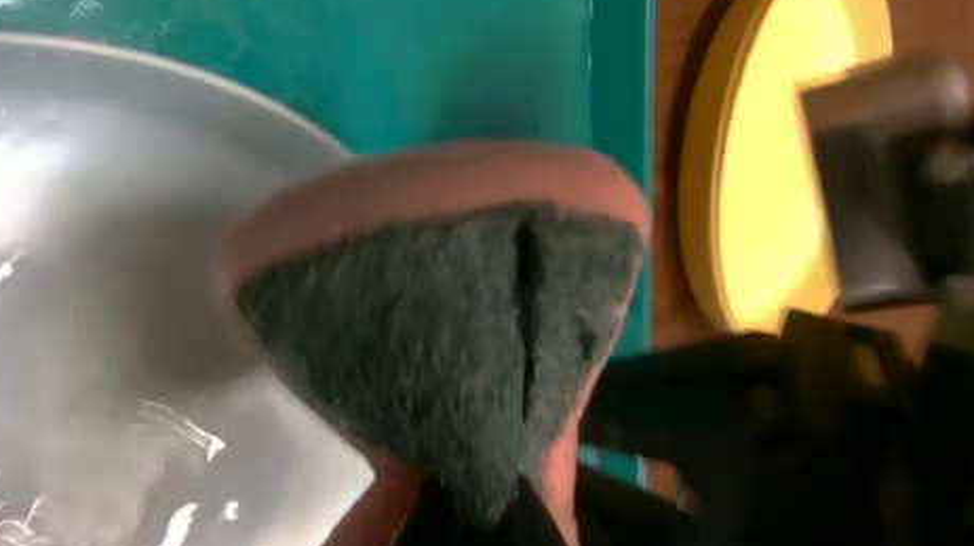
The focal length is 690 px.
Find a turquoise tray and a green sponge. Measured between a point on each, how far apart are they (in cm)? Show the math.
Turquoise tray: pixel (429, 11), depth ≈ 16.8 cm
Green sponge: pixel (435, 323), depth ≈ 8.6 cm
Offset across the image ≈ 7.0 cm
Depth offset = 16.8 - 8.6 = 8.2 cm
Total distance = √(offset across the image² + depth offset²) = √(7.0² + 8.2²) = 10.8 cm
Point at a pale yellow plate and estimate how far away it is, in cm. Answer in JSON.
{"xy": [804, 28], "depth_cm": 31.7}
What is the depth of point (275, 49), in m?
0.142
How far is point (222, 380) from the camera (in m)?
0.143
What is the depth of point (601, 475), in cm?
16.4
